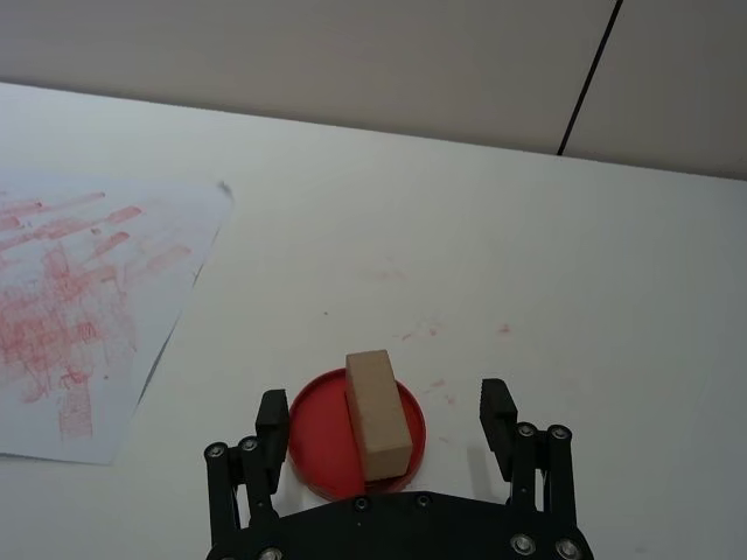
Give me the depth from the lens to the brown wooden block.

About 181mm.

